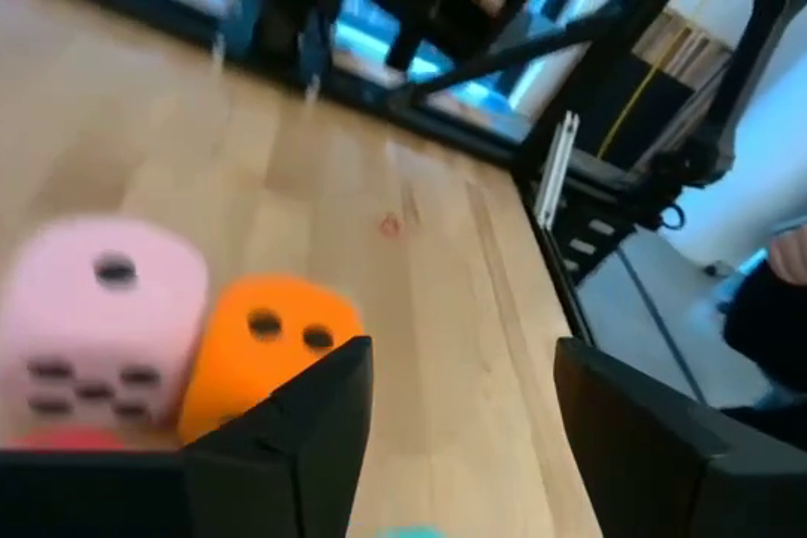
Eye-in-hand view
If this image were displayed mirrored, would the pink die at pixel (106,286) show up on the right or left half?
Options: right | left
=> right
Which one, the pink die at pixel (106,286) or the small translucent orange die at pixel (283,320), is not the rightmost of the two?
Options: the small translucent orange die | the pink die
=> the pink die
